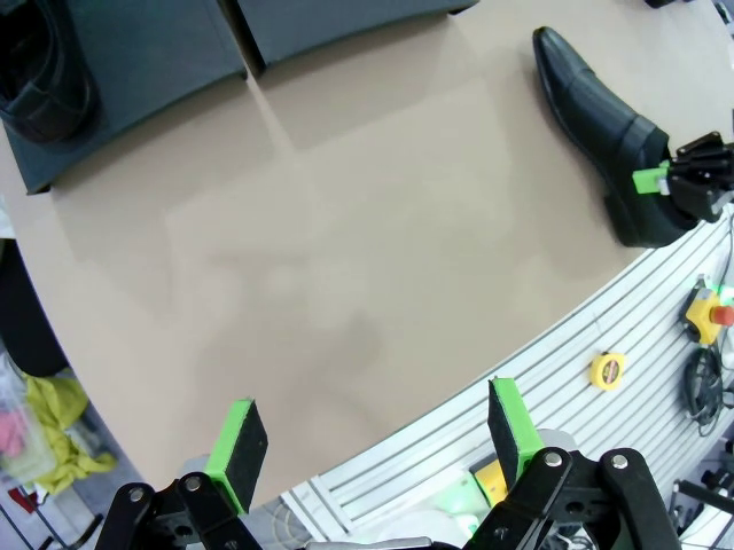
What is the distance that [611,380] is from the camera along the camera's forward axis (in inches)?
22.47

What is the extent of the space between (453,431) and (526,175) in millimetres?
353

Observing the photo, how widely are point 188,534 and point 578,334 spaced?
612 millimetres

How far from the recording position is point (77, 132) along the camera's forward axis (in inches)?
10.25

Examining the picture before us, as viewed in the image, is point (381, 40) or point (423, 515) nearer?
point (381, 40)

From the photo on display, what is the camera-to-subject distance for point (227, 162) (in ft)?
1.146

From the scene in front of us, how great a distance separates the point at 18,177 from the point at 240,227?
25.1 centimetres

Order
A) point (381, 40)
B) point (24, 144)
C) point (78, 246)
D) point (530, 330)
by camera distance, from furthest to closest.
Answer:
point (530, 330) → point (381, 40) → point (78, 246) → point (24, 144)

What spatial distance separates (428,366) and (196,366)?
21.6cm

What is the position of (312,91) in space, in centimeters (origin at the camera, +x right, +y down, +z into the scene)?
(-5.4, -18.0, 36.1)

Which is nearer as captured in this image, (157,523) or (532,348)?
(157,523)

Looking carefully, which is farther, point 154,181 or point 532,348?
point 532,348

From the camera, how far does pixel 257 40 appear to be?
0.941 ft

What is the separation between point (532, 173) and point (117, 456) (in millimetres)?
1434

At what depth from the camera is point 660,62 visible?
45.0 cm

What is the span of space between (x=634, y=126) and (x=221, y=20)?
0.390 metres

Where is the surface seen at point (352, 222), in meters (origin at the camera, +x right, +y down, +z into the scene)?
(-0.015, -0.054, 0.373)

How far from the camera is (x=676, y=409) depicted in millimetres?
639

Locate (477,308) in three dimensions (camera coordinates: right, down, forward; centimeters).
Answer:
(10.6, 2.6, 39.9)

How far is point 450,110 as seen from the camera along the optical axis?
387 mm

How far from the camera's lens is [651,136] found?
32.7 centimetres

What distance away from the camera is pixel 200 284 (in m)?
0.348

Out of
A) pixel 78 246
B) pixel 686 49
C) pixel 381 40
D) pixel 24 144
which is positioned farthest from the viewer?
pixel 686 49
